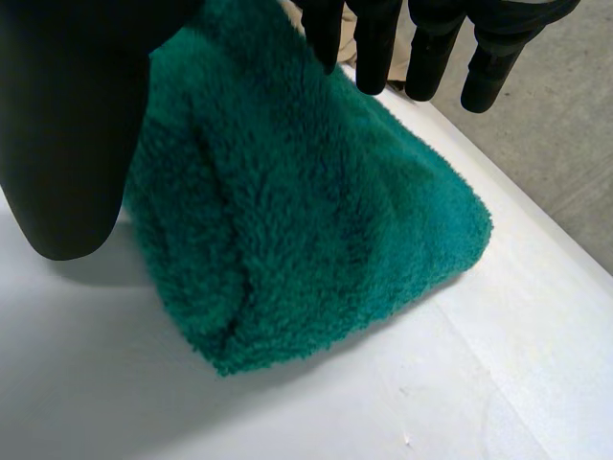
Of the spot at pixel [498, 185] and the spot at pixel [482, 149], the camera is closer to the spot at pixel [498, 185].
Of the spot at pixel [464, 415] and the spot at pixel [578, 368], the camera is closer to the spot at pixel [464, 415].
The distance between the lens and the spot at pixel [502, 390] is 17.6 cm.
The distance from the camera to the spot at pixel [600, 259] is 57.9 cm.
